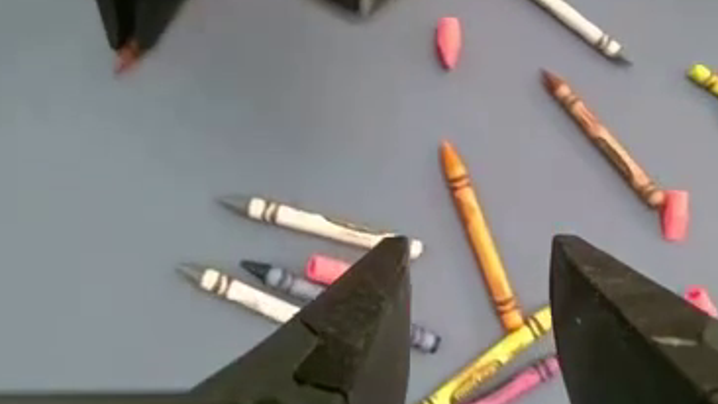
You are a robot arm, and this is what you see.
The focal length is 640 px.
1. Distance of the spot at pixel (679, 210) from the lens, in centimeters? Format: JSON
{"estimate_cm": 30.9}
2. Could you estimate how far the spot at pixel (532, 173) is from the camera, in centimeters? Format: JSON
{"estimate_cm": 31.0}
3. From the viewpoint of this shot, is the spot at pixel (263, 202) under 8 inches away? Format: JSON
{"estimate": false}
